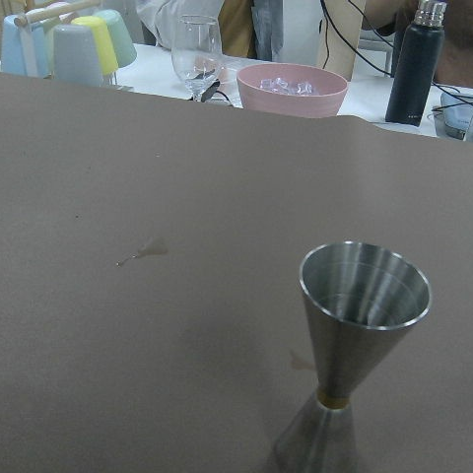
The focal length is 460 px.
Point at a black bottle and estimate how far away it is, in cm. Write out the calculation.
Location: (423, 41)
Opposite edges: (399, 57), (436, 66)
Apparent size = √((436 - 399)² + (66 - 57)²) = 38 px
True size ≈ 6.8 cm
Depth = focal length · true size / apparent size = 460 · 6.8 / 38 = 82.3 cm
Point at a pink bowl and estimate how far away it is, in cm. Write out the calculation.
Location: (315, 103)
Opposite edges: (238, 82), (344, 96)
Apparent size = √((344 - 238)² + (96 - 82)²) = 107 px
True size ≈ 17.7 cm
Depth = focal length · true size / apparent size = 460 · 17.7 / 107 = 76.1 cm
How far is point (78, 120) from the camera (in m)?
0.556
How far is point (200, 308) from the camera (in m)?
0.311
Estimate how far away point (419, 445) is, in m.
0.240
